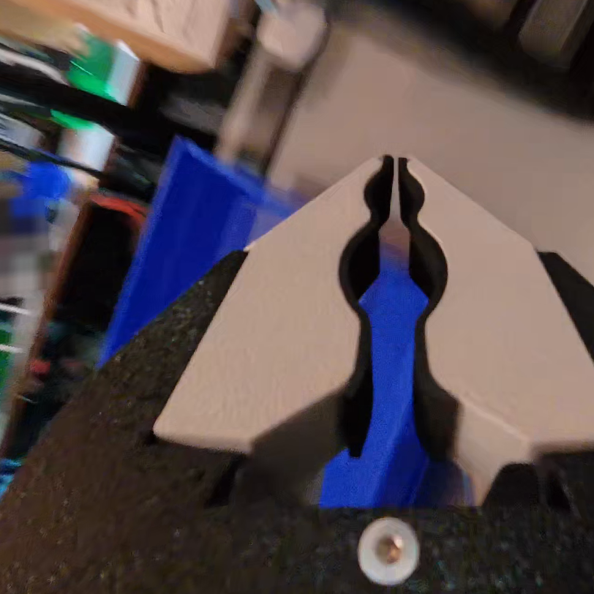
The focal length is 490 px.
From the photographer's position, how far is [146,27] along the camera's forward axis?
39.2 cm

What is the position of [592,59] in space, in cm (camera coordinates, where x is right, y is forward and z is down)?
(12.8, 18.0, -10.4)

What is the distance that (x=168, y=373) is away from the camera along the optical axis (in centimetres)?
8.1

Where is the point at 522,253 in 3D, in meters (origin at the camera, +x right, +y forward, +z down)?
(0.044, 0.090, -0.009)

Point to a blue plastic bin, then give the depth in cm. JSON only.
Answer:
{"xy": [187, 247], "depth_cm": 45.2}

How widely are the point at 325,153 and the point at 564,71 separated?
25.2cm

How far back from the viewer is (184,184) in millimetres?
428

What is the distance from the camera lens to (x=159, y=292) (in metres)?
0.462

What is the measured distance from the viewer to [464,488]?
0.249m

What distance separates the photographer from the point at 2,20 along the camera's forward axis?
1.398 m

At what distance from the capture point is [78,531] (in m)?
0.066

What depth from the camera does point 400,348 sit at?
28.9 centimetres
